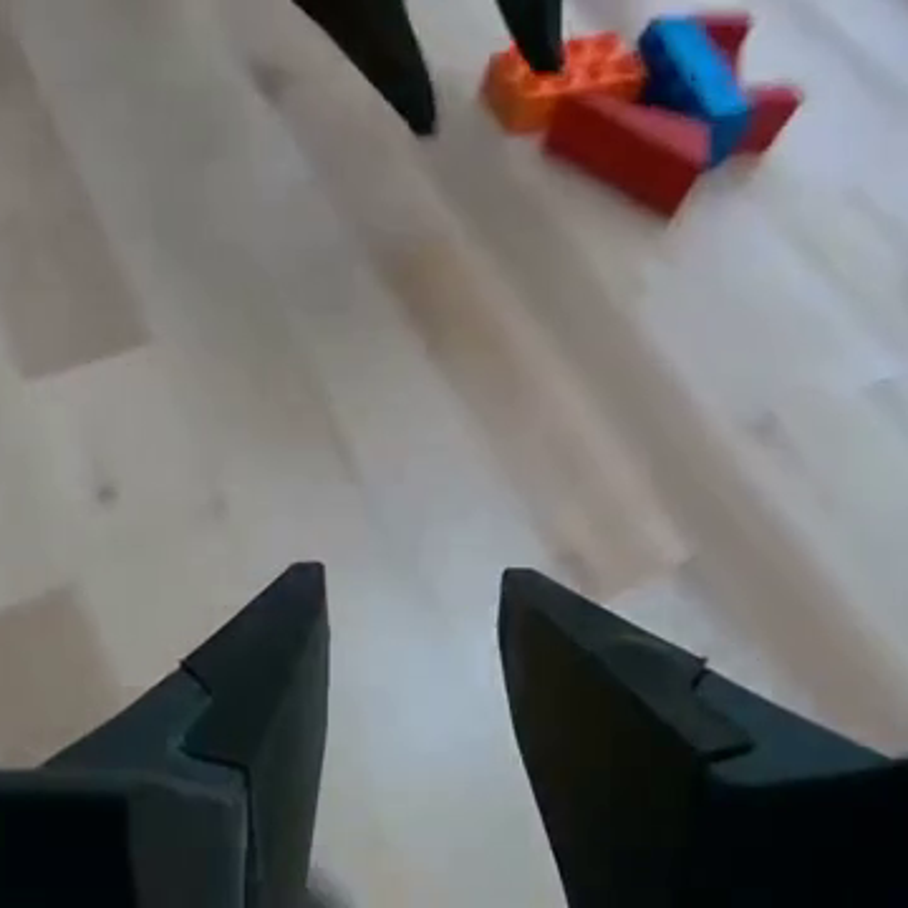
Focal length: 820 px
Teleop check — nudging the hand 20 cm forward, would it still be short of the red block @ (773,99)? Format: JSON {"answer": true}
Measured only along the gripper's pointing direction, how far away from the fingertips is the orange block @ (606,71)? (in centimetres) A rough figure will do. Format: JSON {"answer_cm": 29}
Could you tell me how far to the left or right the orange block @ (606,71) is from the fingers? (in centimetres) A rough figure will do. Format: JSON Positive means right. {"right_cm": 10}
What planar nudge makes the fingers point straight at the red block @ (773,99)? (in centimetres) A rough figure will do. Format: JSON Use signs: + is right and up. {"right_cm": 17, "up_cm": 7}
